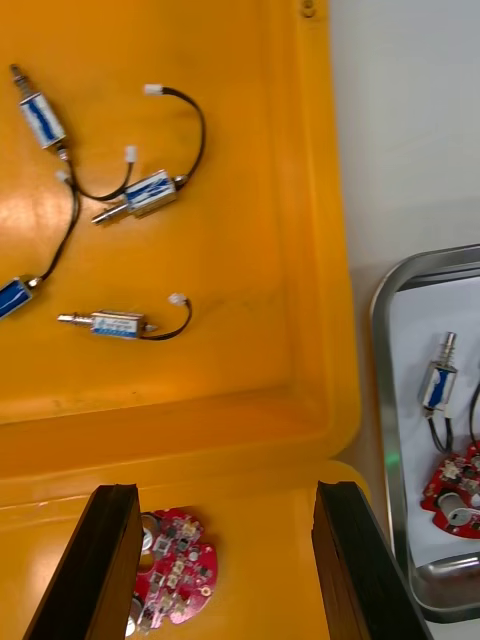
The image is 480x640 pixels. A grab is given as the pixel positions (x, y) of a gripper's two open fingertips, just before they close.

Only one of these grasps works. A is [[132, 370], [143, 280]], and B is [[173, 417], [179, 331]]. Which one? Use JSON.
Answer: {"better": "A", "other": "finger_hits_object"}

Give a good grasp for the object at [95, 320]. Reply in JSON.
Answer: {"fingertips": [[119, 350], [129, 294]]}

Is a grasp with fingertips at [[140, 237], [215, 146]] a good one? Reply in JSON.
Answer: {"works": false, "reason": "slips"}

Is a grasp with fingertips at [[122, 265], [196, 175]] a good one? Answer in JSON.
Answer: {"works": false, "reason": "slips"}

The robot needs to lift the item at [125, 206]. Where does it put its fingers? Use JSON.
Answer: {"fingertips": [[111, 142], [194, 204]]}

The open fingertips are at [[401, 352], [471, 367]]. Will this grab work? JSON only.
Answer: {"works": true}

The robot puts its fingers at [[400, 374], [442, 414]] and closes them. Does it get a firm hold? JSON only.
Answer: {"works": true}

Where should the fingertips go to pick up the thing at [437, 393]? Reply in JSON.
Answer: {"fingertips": [[407, 362], [461, 376]]}

